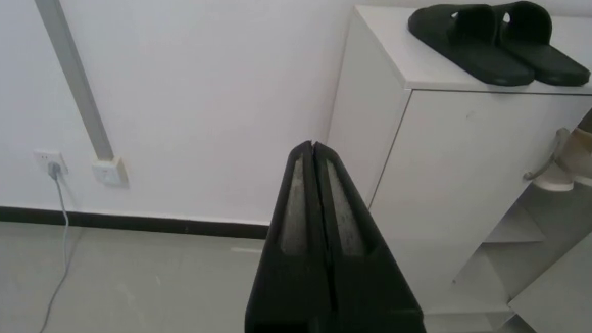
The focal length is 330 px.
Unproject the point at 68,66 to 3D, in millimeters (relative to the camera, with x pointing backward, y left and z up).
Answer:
(-550, 385, 169)

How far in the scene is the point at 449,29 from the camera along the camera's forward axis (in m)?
0.338

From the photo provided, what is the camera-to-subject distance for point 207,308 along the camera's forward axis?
0.734 m

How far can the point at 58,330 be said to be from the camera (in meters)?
0.673

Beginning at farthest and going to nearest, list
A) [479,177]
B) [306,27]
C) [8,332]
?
[8,332] → [306,27] → [479,177]

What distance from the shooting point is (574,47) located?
396 millimetres

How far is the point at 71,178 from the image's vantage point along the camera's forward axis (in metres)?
0.726

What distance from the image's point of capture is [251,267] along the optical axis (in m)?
0.802

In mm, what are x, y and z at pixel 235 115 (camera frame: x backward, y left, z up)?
(-621, 114, 94)

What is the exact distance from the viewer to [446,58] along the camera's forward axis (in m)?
0.334

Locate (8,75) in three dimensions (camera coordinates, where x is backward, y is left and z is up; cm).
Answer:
(-57.2, 50.9, 16.2)

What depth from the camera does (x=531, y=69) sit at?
0.311 m

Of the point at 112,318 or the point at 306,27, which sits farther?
the point at 112,318

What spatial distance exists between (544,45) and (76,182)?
2.835 ft

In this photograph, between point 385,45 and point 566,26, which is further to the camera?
point 566,26

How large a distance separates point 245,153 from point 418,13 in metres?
0.415

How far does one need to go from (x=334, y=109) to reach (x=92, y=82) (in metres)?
0.430

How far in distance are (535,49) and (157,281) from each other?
79.9 cm

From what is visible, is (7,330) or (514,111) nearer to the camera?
(514,111)

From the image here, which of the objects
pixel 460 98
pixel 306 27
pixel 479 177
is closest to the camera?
pixel 460 98

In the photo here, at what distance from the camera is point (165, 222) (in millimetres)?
807

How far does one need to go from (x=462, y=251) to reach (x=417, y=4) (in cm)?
38.3

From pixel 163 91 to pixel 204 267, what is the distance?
16.79 inches
